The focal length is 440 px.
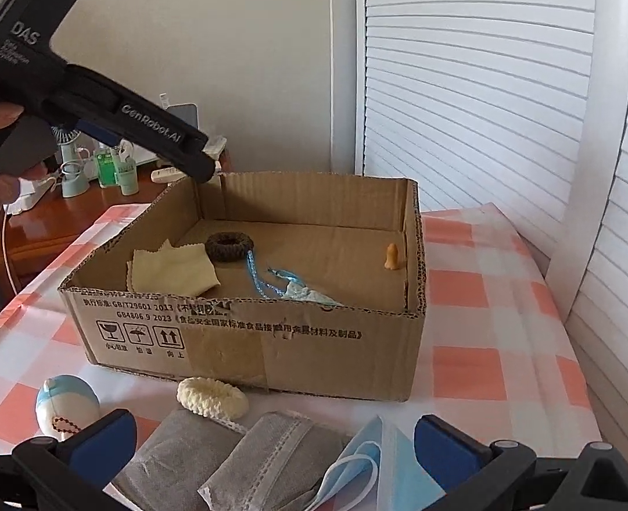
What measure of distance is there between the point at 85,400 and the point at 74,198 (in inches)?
26.05

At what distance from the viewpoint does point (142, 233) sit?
0.378 m

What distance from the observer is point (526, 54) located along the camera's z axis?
43.7 cm

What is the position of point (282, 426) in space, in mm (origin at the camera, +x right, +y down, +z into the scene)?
(-18, 101, 242)

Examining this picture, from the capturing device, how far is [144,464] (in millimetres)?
214

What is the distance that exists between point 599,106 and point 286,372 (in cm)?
35.0

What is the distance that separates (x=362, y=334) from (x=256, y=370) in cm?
7.7

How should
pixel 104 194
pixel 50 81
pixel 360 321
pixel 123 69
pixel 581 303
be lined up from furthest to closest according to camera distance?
pixel 123 69 → pixel 104 194 → pixel 581 303 → pixel 360 321 → pixel 50 81

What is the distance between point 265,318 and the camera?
0.249m

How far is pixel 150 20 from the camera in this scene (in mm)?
834

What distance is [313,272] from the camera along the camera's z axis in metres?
0.392

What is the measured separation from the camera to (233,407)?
25.2 cm

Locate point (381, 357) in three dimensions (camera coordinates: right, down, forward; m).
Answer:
(0.041, 0.060, 0.251)

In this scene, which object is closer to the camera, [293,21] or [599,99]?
[599,99]

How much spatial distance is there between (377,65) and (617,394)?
793 millimetres

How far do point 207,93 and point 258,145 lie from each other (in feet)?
0.608

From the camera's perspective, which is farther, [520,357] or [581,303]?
[581,303]

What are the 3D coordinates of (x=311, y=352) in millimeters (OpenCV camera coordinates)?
(-1, 58, 256)

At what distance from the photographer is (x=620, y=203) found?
0.311 metres

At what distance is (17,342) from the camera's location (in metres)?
0.326

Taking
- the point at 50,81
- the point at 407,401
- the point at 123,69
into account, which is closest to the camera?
the point at 50,81

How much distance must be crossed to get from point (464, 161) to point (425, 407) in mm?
461

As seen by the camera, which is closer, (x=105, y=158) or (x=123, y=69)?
(x=105, y=158)
